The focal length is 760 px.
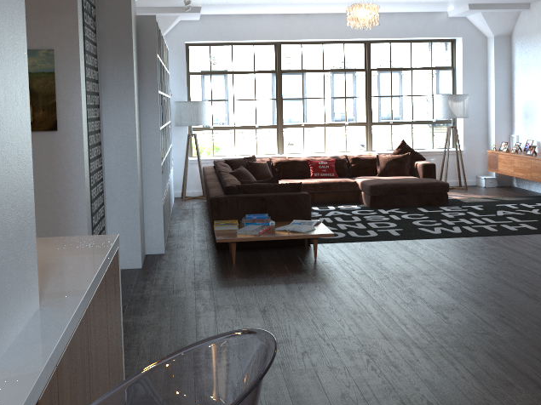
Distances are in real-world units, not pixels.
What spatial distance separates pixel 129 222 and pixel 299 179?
15.5ft

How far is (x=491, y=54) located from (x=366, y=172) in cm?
316

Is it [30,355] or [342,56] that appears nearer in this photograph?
[30,355]

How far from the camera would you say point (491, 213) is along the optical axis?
9731mm

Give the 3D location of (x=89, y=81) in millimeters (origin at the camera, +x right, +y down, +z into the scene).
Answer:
(-1445, -968, 5995)

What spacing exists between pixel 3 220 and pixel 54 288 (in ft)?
2.41

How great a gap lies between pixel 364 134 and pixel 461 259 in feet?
20.8

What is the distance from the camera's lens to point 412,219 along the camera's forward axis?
31.2 ft

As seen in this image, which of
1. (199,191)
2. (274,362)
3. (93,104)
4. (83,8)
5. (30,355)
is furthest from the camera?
(199,191)

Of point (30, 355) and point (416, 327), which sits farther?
point (416, 327)

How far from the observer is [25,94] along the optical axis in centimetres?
233

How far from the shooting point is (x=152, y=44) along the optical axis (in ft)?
24.6

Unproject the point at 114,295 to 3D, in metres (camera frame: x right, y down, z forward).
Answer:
(-0.72, 0.43, 3.54)

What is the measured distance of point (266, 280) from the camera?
6471 mm

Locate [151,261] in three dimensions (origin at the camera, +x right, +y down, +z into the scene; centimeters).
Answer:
(-115, 57, 740)

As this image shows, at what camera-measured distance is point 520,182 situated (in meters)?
12.5

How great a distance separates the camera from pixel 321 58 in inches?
508

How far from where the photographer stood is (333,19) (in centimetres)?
1246

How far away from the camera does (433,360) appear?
4.38 metres

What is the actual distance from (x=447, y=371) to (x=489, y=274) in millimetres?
2429

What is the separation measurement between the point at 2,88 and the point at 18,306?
24.2 inches

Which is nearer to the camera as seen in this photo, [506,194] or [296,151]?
[506,194]

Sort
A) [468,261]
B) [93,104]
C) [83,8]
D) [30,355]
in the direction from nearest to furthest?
[30,355], [83,8], [93,104], [468,261]
